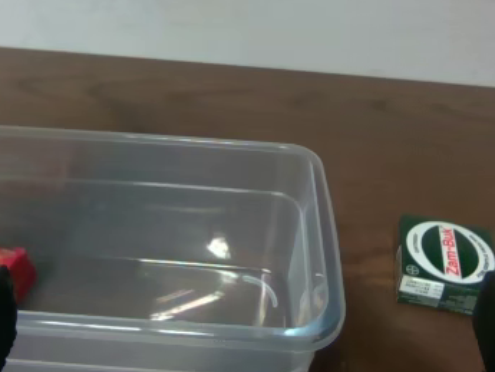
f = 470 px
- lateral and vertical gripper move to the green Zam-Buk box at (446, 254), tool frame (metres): 0.131 to the right; 0.124 down
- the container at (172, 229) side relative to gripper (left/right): left
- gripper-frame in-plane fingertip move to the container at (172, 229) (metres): 0.047 to the left; 0.109 down
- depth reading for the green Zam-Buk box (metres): 0.301
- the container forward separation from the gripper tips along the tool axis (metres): 0.178
